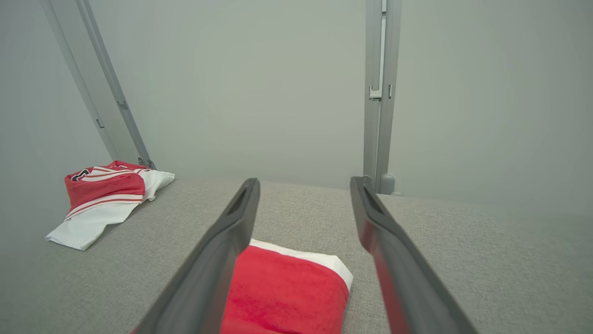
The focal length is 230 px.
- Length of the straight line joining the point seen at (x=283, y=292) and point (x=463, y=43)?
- ~55.8 cm
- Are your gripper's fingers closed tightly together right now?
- No, they're apart.
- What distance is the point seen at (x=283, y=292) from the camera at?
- ~18.9 cm
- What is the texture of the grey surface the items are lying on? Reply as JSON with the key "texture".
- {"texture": "speckled"}
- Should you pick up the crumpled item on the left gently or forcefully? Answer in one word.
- Gently
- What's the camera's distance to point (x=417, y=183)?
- ~57.5 cm
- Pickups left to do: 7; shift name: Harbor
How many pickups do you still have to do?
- 7 pickups
